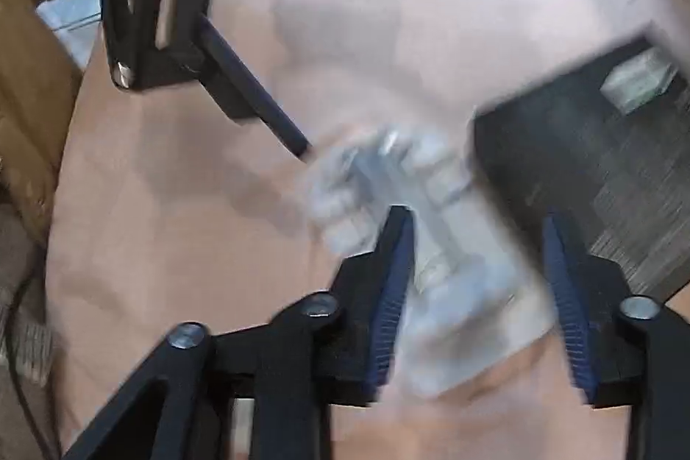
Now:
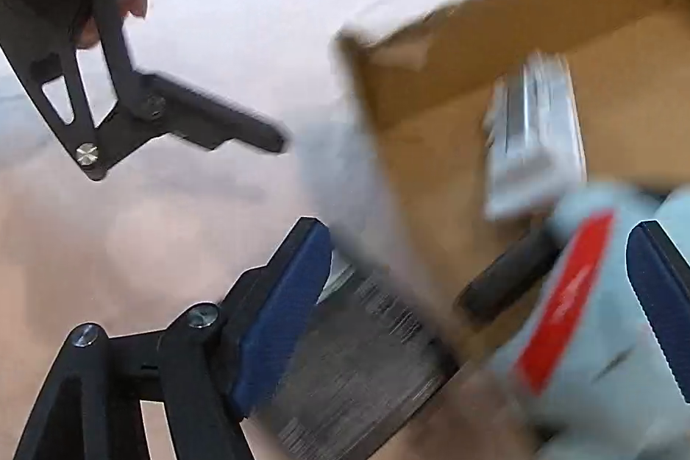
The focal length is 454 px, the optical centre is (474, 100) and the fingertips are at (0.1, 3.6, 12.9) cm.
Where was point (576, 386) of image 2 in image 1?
out of view
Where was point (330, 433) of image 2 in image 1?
[649, 251]
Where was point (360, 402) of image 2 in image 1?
[684, 220]
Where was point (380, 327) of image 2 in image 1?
out of view
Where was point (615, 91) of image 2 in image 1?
out of view
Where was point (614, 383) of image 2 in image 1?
out of view
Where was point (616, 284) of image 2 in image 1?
out of view
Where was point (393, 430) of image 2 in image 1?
out of view
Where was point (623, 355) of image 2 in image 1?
out of view
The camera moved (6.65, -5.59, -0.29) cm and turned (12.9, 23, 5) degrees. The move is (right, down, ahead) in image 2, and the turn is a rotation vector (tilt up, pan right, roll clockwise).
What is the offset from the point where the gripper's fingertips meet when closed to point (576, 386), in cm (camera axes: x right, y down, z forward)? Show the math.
Same point in image 1: out of view, so can't triangulate
Depth by eye: about 15.3 cm
Right of the camera: about 4.1 cm
Down from the camera: about 11.5 cm
From the fingertips = (right, down, depth) - fingertips = (4.1, 11.5, 15.3) - (0.1, 3.6, 12.9) = (4.0, 7.9, 2.4) cm
Between the fingers? no
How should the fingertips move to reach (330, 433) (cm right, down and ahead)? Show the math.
Same point in image 1: (649, 251)
Lens distortion: too large to triangulate
Depth by eye: about 14.1 cm
Right of the camera: about -5.9 cm
Down from the camera: about 13.6 cm
From the fingertips = (right, down, depth) - fingertips = (-5.9, 13.6, 14.1) - (0.1, 3.6, 12.9) = (-6.0, 10.0, 1.2) cm
Between the fingers? no
